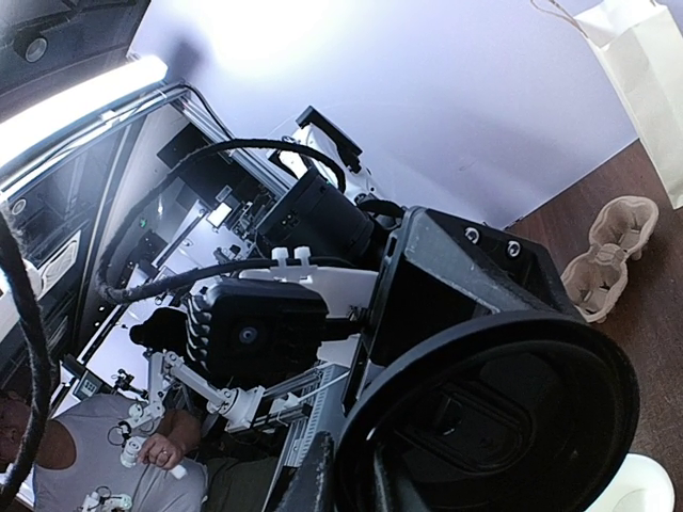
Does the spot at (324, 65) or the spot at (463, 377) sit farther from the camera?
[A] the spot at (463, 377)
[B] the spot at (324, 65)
B
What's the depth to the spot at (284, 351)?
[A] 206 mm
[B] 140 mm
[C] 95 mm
B
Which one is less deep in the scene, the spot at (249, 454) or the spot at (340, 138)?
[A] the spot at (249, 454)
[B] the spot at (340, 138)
B
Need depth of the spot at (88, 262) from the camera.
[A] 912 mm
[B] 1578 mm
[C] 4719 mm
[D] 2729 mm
C
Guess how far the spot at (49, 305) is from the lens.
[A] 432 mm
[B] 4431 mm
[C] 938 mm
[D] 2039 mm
B
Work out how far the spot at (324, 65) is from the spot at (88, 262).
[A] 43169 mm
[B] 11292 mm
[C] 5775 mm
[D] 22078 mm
C
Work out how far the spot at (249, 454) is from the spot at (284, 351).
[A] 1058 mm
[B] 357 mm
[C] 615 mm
A
